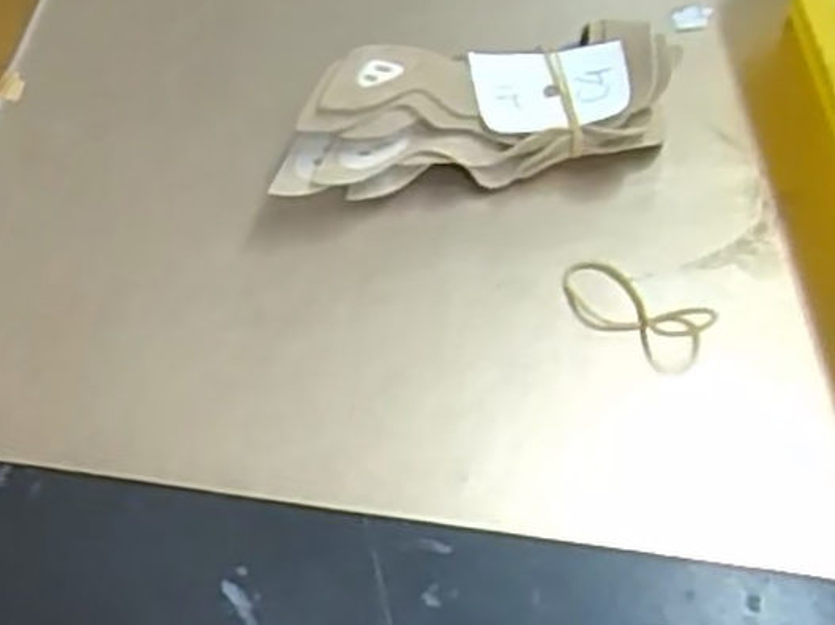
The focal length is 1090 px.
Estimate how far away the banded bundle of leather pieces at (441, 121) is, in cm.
38.2
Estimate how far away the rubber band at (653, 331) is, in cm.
35.0
